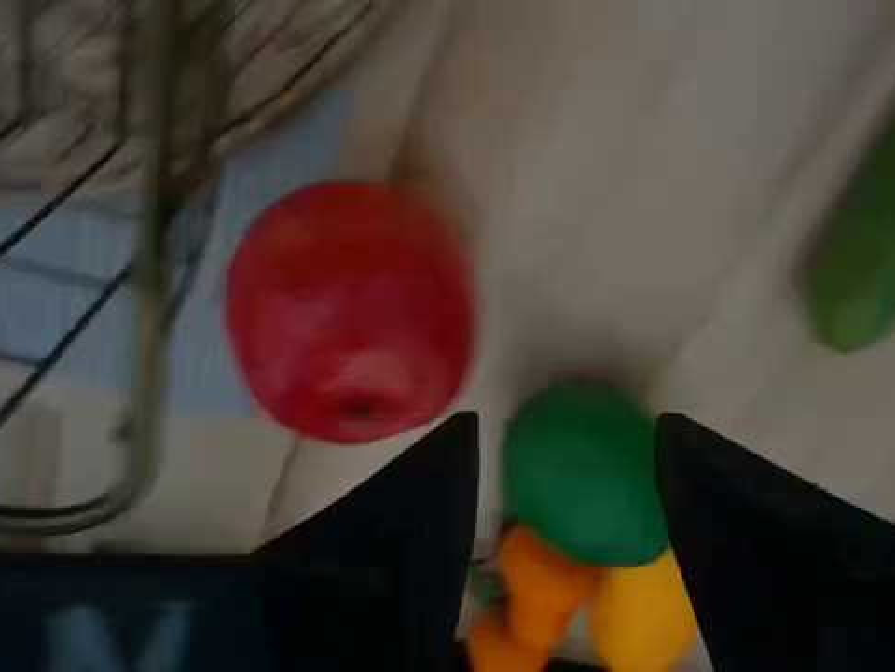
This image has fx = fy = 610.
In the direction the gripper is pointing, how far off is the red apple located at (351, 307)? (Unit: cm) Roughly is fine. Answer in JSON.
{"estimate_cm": 6}
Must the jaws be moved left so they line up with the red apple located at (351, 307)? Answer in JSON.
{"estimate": true}
